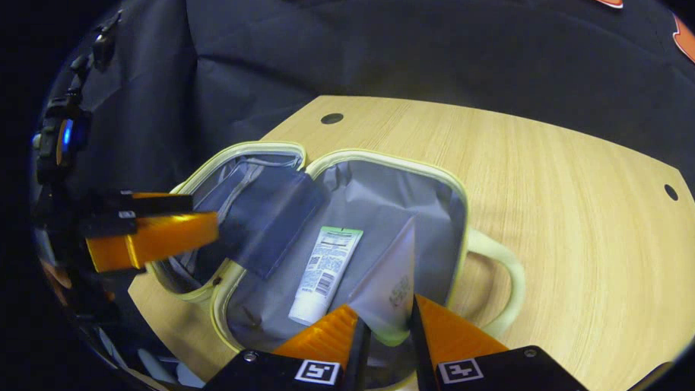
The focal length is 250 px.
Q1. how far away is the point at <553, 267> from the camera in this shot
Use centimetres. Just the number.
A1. 21.2

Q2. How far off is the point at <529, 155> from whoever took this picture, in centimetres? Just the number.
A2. 35.1

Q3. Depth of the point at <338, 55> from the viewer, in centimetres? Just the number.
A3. 54.9

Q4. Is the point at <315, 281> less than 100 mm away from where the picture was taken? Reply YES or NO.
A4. NO

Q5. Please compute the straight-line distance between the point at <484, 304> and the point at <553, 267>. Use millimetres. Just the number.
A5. 108

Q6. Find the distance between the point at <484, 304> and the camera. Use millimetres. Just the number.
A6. 210

